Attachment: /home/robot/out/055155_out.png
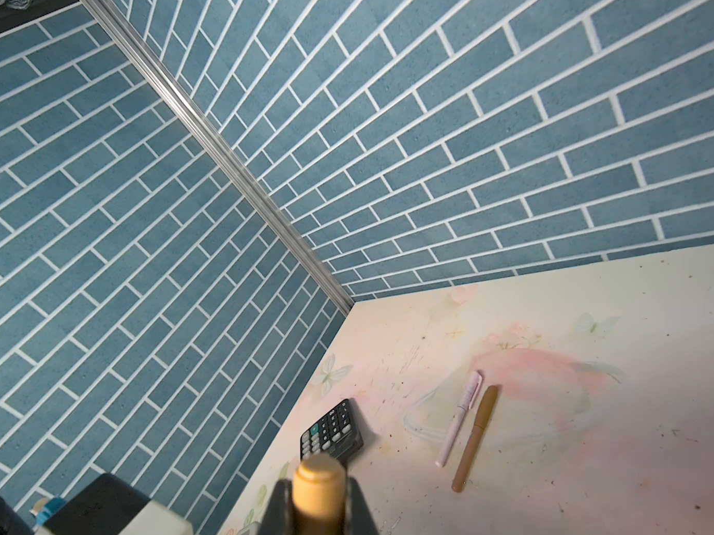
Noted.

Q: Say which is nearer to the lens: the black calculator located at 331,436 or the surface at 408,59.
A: surface at 408,59
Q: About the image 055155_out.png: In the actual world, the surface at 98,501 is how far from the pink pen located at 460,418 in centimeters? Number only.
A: 45.2
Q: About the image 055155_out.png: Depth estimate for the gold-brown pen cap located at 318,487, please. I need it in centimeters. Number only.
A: 7.5
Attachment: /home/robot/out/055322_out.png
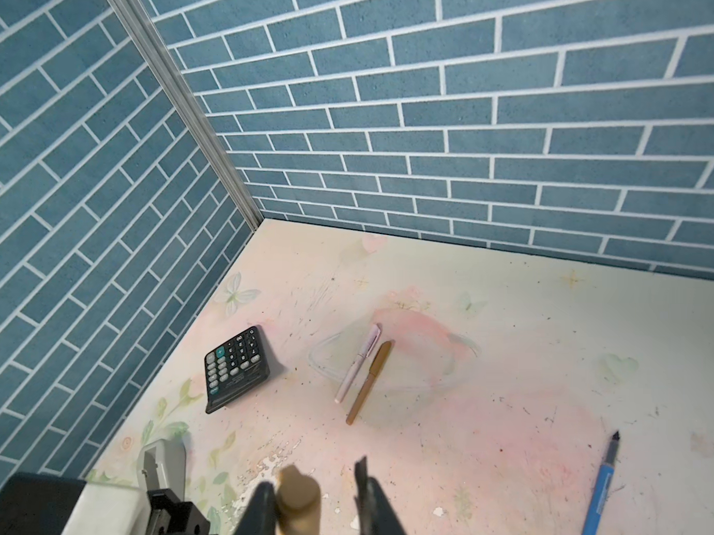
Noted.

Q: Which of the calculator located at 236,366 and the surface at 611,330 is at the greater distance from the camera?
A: calculator located at 236,366
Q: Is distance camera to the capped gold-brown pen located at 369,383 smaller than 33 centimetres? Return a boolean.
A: False
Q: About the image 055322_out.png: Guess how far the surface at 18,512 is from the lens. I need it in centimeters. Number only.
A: 8.9
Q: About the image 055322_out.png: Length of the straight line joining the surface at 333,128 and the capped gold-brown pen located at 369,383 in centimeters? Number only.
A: 39.8
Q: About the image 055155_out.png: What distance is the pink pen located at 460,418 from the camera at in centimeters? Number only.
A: 48.4
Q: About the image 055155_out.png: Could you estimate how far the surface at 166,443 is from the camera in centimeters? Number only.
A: 60.8
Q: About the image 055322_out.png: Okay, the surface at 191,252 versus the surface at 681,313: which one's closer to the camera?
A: surface at 681,313
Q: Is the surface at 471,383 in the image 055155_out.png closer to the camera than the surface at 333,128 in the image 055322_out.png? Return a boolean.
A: True
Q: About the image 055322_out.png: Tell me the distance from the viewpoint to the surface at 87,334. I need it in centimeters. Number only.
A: 58.1
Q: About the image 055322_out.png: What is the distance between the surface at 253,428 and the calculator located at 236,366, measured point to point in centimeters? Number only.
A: 10.7
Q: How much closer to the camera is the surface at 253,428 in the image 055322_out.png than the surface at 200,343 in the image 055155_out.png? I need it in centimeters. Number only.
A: 14.5
